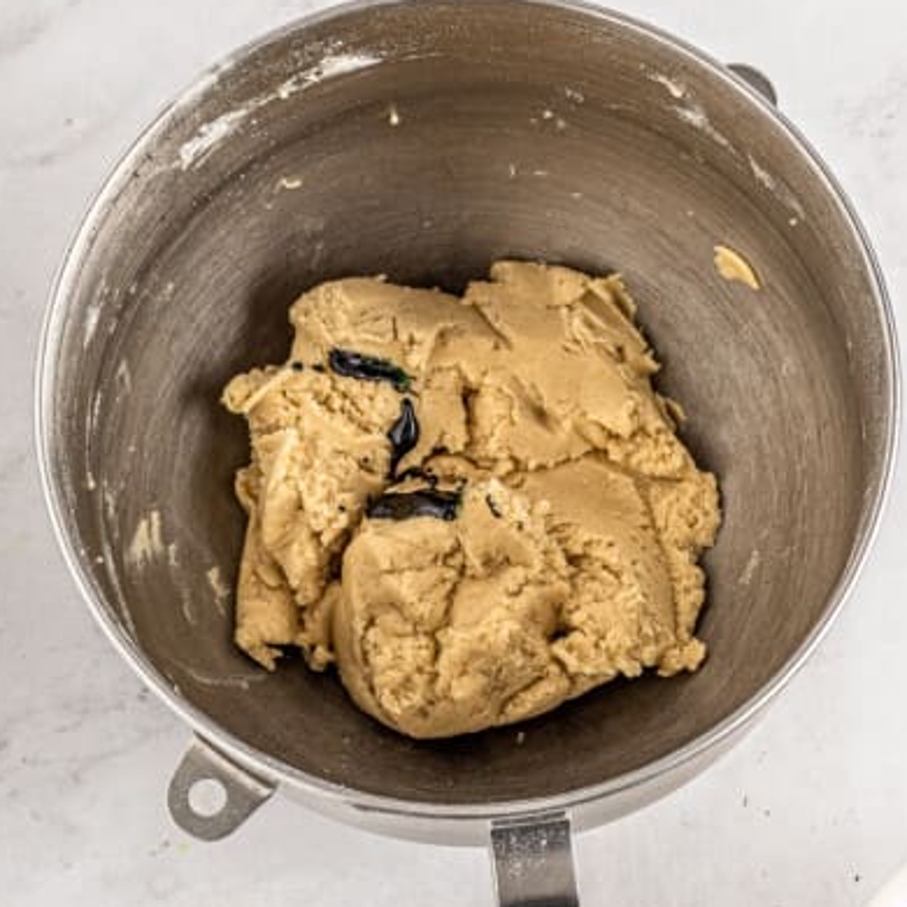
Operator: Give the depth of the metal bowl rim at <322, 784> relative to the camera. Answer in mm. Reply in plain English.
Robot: About 812 mm from the camera.
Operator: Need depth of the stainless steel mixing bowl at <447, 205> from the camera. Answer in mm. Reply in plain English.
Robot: About 919 mm from the camera.
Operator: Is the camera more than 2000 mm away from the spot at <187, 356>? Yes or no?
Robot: no
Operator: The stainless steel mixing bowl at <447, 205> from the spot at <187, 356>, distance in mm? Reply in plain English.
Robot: It's about 89 mm.
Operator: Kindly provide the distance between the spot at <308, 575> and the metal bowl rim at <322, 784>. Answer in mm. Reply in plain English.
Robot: Looks like 97 mm.
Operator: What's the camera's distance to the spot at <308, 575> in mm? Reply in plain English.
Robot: I'd say 891 mm.
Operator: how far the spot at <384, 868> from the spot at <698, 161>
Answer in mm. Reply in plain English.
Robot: My estimate is 223 mm.
